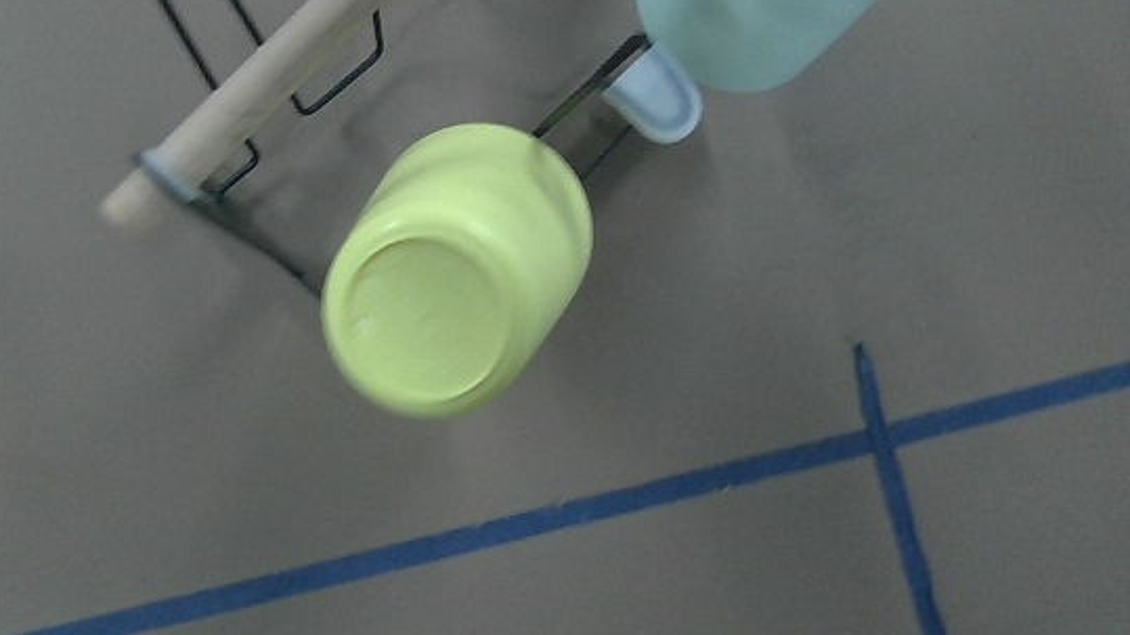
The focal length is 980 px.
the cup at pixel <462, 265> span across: 0.059 meters
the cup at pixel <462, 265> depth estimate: 0.249 meters
